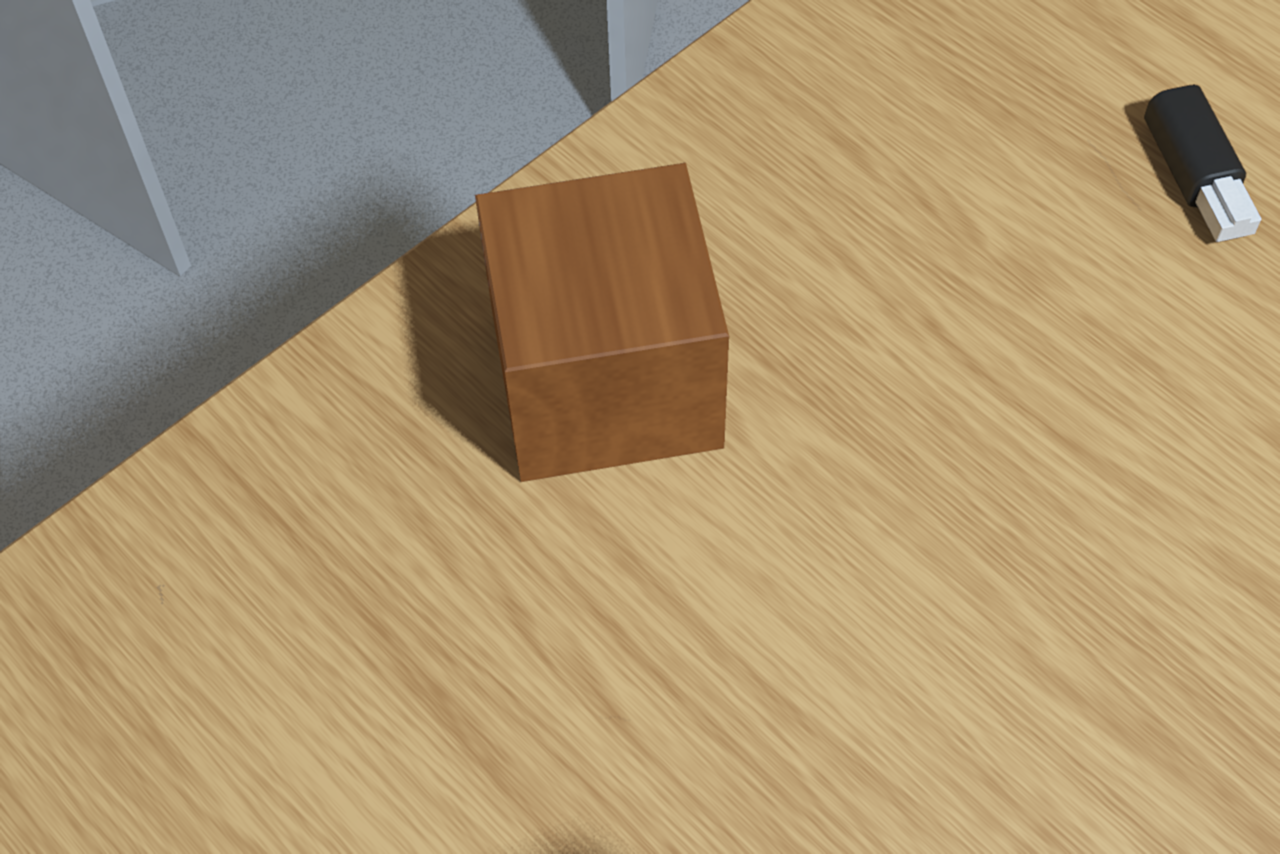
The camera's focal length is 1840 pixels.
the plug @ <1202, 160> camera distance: 51.8 cm
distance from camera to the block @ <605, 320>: 44.5 cm
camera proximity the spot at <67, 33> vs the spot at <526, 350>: the spot at <526, 350>
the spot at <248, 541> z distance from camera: 47.7 cm
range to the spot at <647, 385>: 45.5 cm
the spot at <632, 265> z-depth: 45.3 cm
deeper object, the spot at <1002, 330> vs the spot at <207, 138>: the spot at <207, 138>
